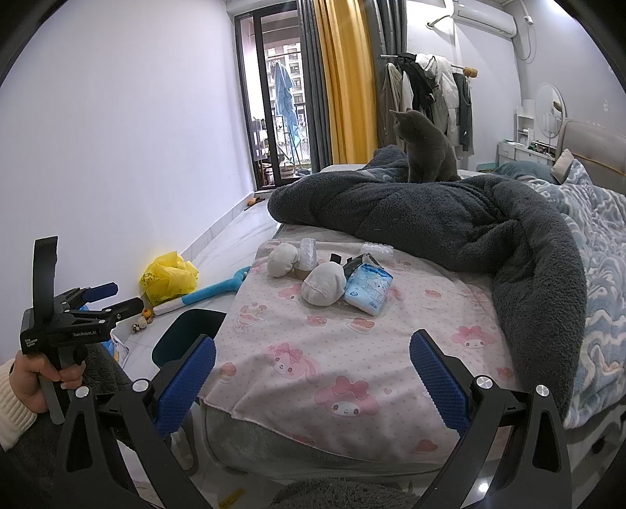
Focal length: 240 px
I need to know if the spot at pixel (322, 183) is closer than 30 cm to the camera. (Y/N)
N

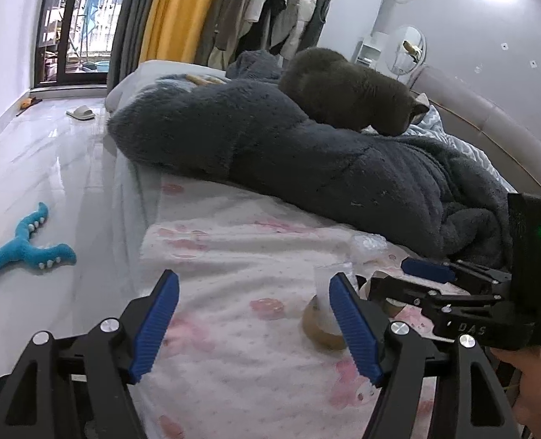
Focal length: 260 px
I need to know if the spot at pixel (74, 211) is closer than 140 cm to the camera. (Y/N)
Y

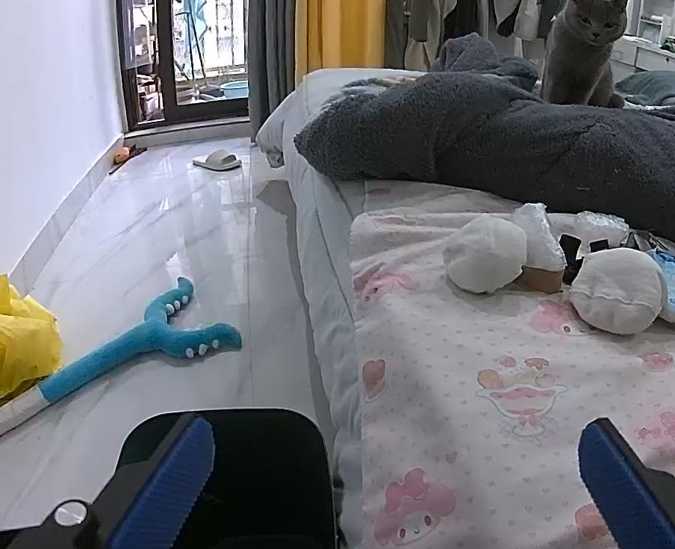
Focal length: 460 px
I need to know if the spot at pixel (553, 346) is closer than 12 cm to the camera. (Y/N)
N

